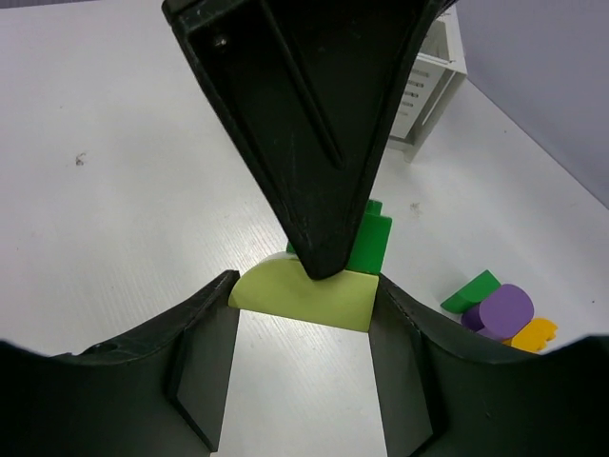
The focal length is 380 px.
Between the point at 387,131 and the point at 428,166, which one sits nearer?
the point at 387,131

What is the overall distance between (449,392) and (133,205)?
0.352 m

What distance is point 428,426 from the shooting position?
0.071 metres

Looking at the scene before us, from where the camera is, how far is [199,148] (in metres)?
0.410

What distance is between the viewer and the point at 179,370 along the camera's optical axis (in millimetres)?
78

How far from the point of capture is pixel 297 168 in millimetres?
105

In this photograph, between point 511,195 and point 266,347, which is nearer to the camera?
point 266,347

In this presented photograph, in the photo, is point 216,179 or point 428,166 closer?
point 216,179

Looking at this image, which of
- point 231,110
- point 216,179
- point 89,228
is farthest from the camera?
point 216,179

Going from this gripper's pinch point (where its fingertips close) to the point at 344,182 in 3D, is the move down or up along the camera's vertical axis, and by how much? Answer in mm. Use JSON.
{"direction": "up", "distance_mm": 34}

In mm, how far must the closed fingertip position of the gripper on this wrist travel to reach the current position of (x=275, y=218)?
233

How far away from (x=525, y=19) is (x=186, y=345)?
0.640m

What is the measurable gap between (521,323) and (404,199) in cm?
17.0

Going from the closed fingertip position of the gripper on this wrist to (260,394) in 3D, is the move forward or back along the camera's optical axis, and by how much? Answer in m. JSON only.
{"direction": "forward", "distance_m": 0.139}

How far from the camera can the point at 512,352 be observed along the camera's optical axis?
68 mm

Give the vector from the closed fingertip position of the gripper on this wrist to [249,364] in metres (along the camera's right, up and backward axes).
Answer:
(-0.041, -0.089, -0.150)

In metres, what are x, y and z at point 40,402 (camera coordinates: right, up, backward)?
(-0.030, -0.020, -0.043)

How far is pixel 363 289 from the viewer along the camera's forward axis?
0.122 m

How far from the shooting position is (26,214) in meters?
0.332

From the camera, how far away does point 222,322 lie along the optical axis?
116mm

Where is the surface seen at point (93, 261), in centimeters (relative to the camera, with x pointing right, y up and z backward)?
(-17.8, -2.9, -32.0)

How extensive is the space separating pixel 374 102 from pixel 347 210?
3.2 cm

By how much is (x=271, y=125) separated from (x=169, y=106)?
1.264 ft

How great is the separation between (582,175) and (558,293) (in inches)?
8.98

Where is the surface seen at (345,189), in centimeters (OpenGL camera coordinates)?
(1.3, 1.1, -11.1)

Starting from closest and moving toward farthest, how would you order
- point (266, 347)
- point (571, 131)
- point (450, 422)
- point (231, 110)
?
point (450, 422) → point (231, 110) → point (266, 347) → point (571, 131)

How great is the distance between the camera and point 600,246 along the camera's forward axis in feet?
1.456
